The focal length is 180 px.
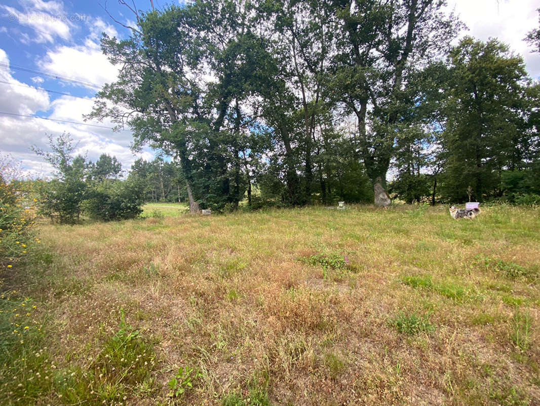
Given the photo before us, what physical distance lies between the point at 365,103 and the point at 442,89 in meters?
4.65

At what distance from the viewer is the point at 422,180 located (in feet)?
68.6

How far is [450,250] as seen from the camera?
473cm

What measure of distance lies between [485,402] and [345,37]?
19566mm

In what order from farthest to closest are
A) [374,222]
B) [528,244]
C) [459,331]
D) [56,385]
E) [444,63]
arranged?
[444,63] → [374,222] → [528,244] → [459,331] → [56,385]

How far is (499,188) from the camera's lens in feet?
53.6

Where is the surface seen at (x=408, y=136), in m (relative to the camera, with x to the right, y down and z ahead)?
(8.58, -4.12, 11.42)

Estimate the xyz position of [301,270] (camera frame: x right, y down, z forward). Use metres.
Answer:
(0.70, 1.49, 4.10)

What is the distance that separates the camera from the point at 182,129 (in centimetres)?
1351

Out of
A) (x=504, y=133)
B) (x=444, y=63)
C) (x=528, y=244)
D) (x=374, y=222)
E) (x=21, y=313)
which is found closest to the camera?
(x=21, y=313)

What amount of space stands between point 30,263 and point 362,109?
18.3 m

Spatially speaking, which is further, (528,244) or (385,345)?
(528,244)

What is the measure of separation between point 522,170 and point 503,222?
13401mm

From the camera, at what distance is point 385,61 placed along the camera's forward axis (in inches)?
551

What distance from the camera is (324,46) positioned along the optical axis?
51.2 ft

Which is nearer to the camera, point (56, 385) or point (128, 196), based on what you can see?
point (56, 385)

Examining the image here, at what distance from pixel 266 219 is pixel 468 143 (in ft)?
61.7

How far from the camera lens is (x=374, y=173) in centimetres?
1407

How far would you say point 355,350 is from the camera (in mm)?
2186

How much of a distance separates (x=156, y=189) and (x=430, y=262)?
73790mm

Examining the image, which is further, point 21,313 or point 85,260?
point 85,260

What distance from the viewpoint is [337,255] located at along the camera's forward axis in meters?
4.61

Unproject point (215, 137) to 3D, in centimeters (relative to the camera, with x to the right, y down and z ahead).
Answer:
(-436, -516, 1462)
